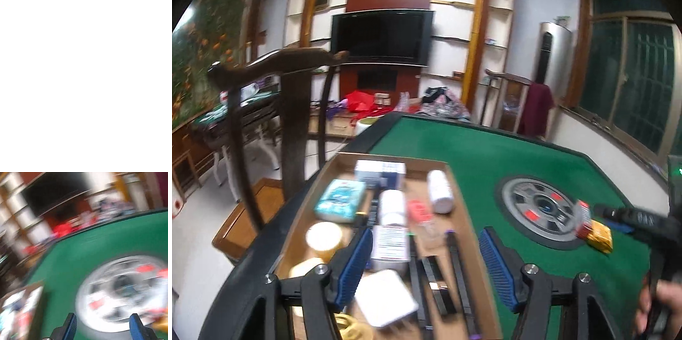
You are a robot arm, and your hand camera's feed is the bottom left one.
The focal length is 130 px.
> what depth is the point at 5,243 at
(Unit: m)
3.01 metres
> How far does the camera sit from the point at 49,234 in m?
2.72 metres
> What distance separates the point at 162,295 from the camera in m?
0.16 metres
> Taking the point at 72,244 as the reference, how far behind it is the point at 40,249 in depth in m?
1.97 metres
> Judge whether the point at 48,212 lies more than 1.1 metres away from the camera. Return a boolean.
true
